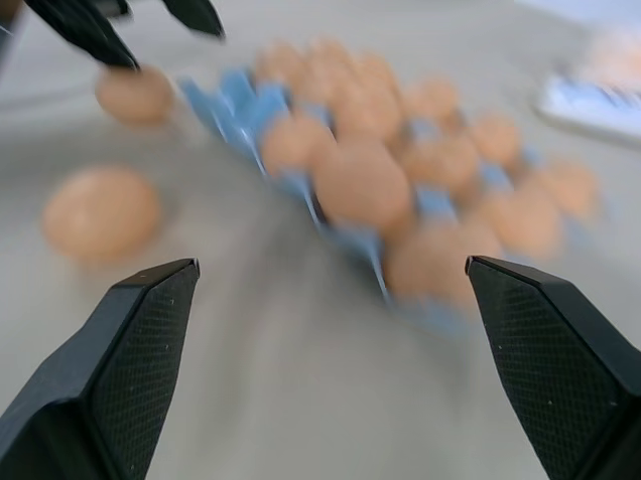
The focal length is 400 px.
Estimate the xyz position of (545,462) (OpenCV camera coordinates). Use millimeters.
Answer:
(40, 40, 70)

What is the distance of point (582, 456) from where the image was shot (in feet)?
0.205

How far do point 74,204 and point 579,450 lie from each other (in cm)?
19.1

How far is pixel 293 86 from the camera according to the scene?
0.904 feet

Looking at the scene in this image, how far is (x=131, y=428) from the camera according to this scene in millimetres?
64

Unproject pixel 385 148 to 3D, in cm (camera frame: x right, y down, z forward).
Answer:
(3.6, -5.1, 22.3)

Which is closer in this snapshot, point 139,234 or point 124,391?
point 124,391

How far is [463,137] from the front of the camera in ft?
0.773

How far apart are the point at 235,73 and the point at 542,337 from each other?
27.1cm

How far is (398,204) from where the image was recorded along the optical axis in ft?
0.633

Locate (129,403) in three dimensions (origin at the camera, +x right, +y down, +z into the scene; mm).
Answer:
(-31, 27, 64)

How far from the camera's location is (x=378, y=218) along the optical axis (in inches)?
7.49

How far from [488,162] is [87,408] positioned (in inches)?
9.07

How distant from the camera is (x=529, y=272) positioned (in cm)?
8.4

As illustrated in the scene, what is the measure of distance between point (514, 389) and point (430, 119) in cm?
21.3

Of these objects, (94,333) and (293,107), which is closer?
(94,333)

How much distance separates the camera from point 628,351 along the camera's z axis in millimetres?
62

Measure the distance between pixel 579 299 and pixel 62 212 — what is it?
0.190 metres

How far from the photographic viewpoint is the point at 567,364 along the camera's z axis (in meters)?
0.066

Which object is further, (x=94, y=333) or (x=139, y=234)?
(x=139, y=234)

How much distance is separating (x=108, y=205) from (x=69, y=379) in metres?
0.140
